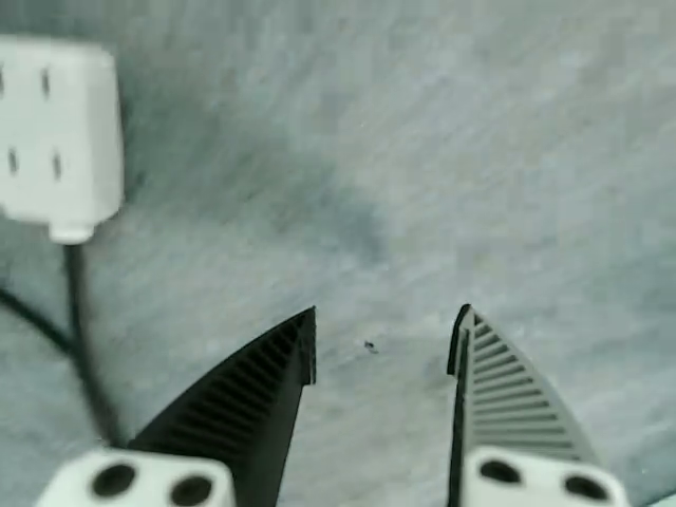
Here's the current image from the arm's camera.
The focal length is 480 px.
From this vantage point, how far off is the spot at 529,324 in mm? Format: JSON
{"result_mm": 152}
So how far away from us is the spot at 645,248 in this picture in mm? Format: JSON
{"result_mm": 141}
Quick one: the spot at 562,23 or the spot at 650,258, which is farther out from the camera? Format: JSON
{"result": "spot at 650,258"}
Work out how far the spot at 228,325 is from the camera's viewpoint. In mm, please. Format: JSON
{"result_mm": 160}
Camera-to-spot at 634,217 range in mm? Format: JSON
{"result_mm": 137}
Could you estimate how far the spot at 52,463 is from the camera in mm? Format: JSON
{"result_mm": 183}
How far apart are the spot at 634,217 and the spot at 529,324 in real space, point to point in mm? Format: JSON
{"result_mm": 43}
